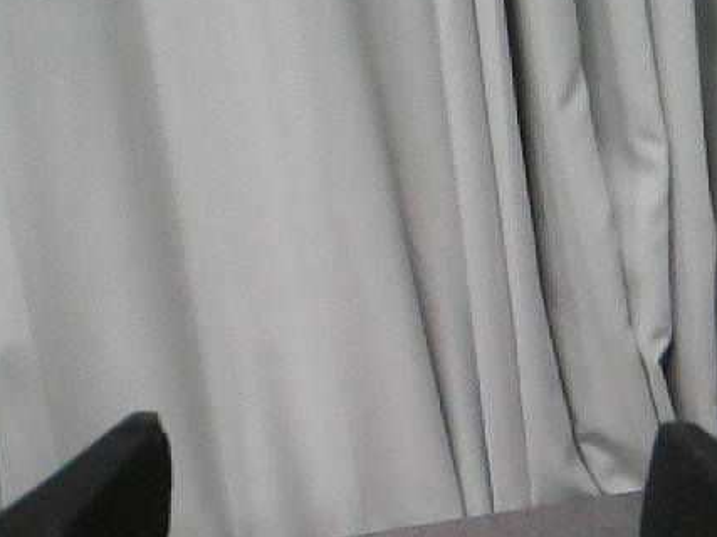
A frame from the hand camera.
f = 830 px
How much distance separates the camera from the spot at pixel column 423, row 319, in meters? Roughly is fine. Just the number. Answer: 0.70
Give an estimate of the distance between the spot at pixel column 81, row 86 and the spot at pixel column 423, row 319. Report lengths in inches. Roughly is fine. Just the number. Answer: 13
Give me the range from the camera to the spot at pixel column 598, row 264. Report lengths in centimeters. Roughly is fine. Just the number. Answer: 63
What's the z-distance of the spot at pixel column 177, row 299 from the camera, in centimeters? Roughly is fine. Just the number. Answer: 68
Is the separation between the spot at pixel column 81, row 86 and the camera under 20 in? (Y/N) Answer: N
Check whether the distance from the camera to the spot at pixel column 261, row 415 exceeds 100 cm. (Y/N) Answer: N
